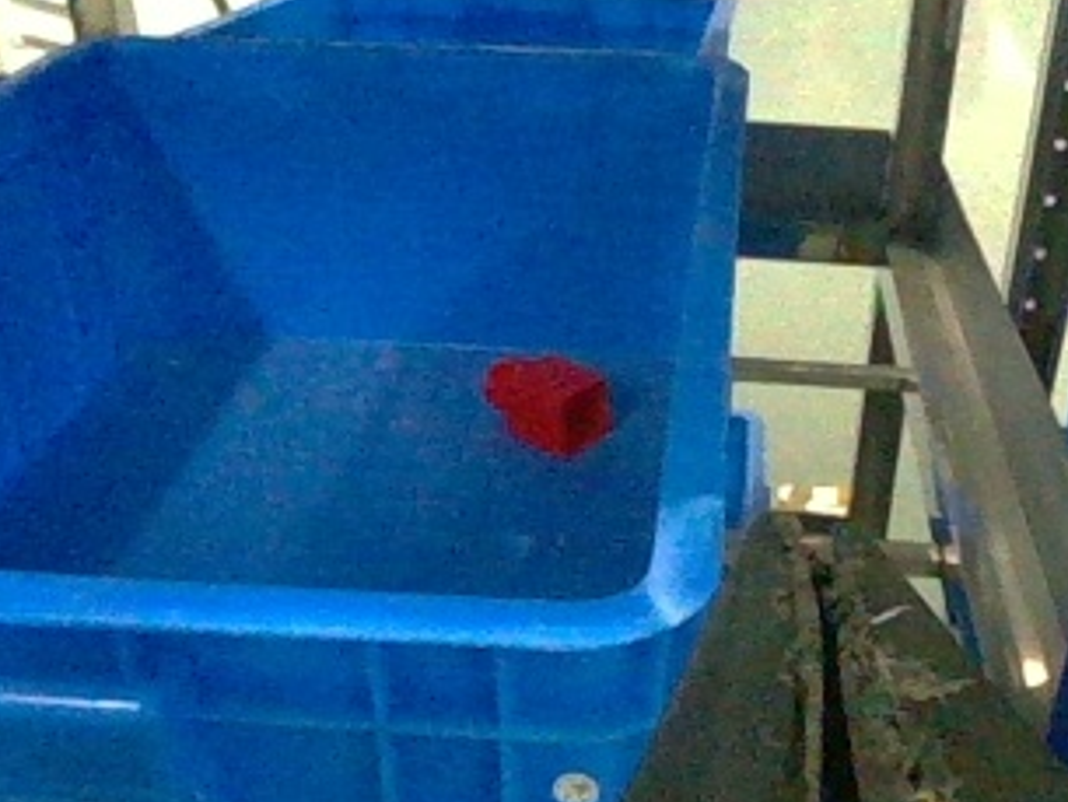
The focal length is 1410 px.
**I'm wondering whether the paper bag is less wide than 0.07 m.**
I'd need a view that shows the paper bag, and this one doesn't.

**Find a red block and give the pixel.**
(544, 401)

